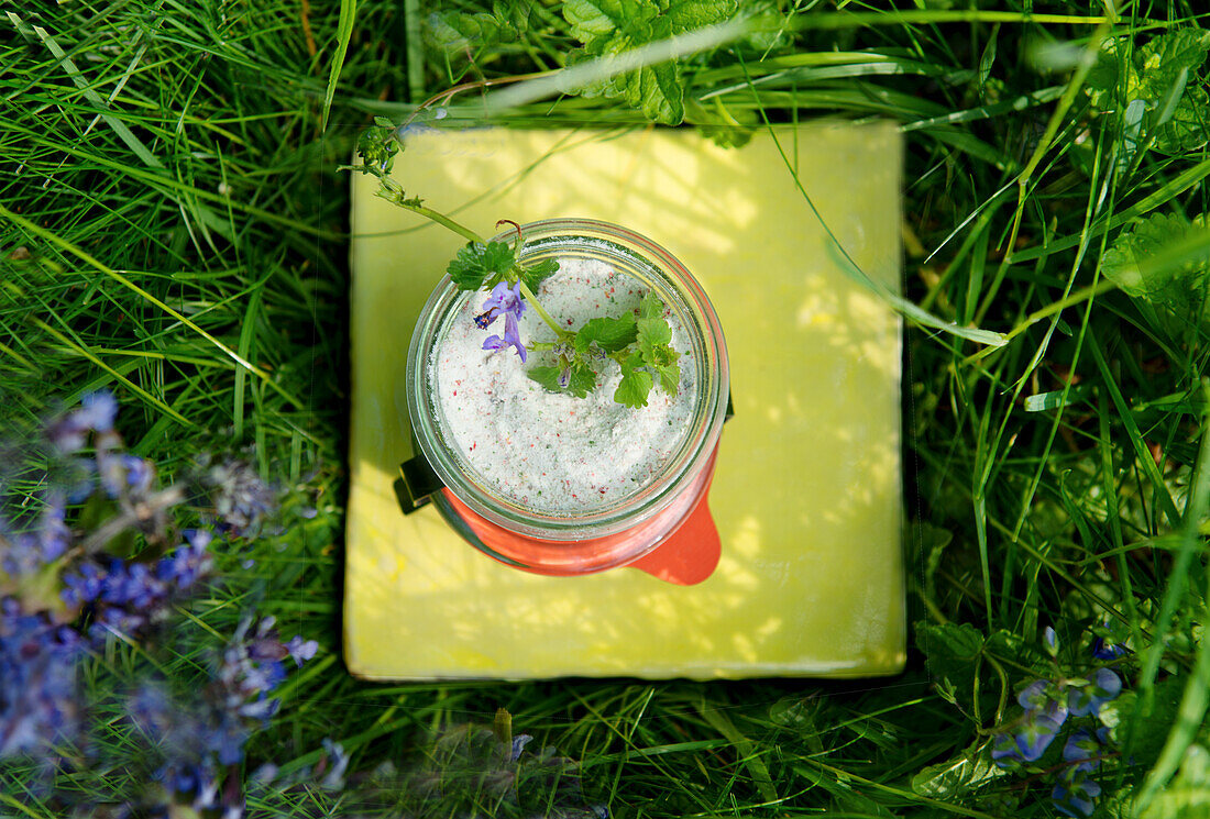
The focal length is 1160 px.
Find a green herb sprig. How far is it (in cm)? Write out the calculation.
Position in the image: (525, 280)
Endpoints: (359, 155), (673, 395)
Size in pixels = √((673 − 359)² + (395 − 155)²) = 395 px
Real size ≈ 8.9 cm
Depth = focal length × real size ÷ size in pixels = 1160 × 8.9 ÷ 395 = 26.1 cm
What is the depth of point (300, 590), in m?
0.335
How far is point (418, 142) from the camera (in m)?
0.320
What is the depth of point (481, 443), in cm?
27.4
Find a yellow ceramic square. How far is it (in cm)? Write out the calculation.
Position in the image: (766, 454)
Endpoints: (471, 676), (878, 124)
Size in pixels = √((878 − 471)² + (676 − 124)²) = 686 px
Real size ≈ 18.8 cm
Depth = focal length × real size ÷ size in pixels = 1160 × 18.8 ÷ 686 = 31.8 cm
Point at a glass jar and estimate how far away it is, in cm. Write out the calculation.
Position in the image: (605, 519)
Endpoints: (528, 567), (641, 236)
Size in pixels = √((641 − 528)² + (567 − 236)²) = 350 px
Real size ≈ 8.3 cm
Depth = focal length × real size ÷ size in pixels = 1160 × 8.3 ÷ 350 = 27.5 cm
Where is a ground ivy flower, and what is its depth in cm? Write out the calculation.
Position in the image: (508, 311)
Endpoints: (503, 281), (504, 346)
Size in pixels = √((504 − 503)² + (346 − 281)²) = 65 px
Real size ≈ 1.4 cm
Depth = focal length × real size ÷ size in pixels = 1160 × 1.4 ÷ 65 = 25.0 cm
